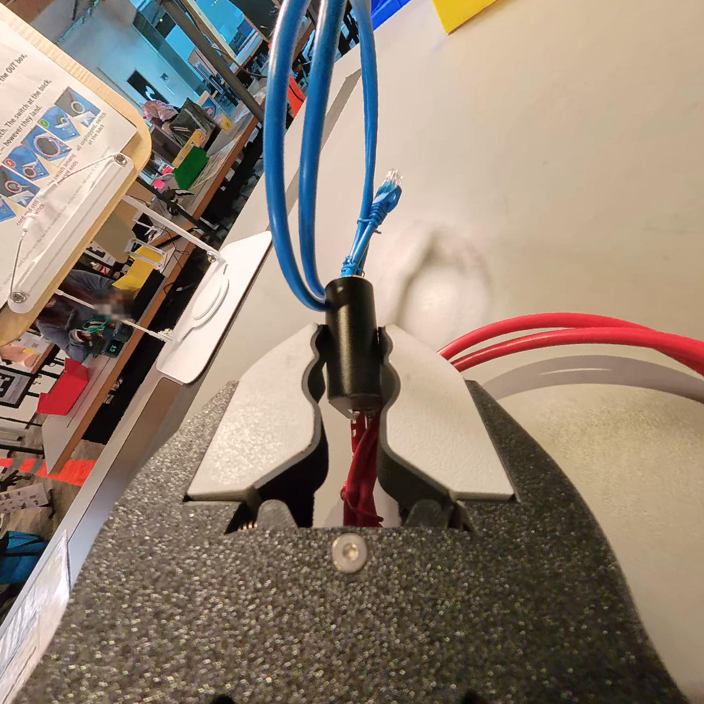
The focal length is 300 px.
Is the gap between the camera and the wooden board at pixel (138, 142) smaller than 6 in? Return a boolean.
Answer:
false
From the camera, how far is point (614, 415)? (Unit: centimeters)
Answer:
11.3
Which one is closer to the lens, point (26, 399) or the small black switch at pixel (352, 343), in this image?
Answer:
small black switch at pixel (352, 343)
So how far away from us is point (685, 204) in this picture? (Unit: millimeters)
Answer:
130
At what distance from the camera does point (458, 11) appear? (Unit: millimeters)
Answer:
322
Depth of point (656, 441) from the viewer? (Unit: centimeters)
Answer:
10.4
